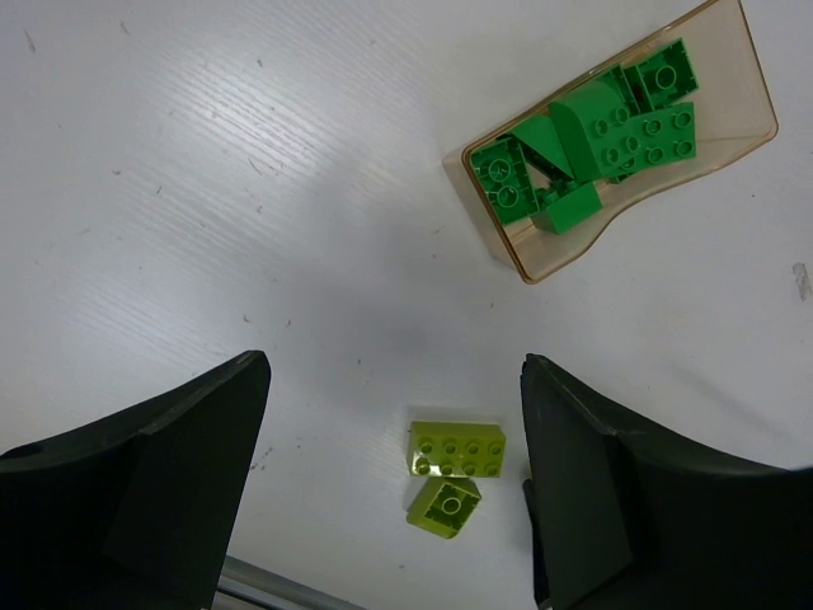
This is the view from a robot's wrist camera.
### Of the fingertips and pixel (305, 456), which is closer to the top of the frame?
the fingertips

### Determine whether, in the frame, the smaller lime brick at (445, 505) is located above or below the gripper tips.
below

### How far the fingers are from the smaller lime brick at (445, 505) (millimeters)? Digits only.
233

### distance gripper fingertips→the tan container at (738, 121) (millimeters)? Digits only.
286

